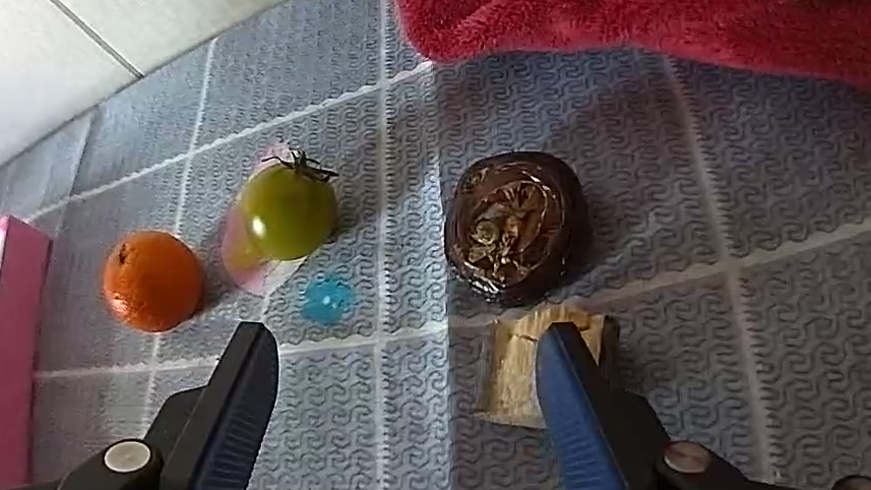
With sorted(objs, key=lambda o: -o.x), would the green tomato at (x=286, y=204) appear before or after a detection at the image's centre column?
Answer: After
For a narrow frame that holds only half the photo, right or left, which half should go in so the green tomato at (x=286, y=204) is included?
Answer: Left
